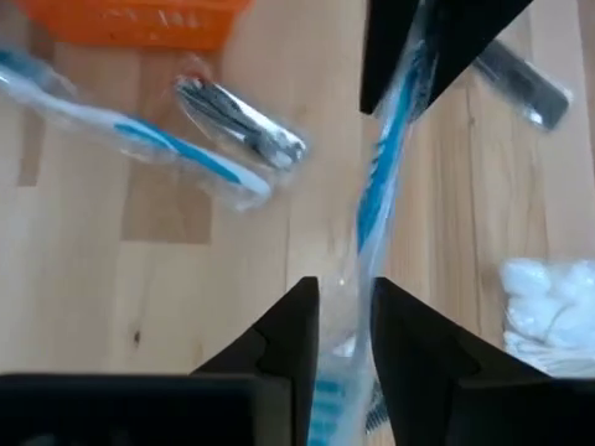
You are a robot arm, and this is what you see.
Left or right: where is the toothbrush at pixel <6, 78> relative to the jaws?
left
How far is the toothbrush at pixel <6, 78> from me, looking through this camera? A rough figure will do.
20 cm
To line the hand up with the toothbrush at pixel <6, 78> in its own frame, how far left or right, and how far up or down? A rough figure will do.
left 16 cm; up 5 cm
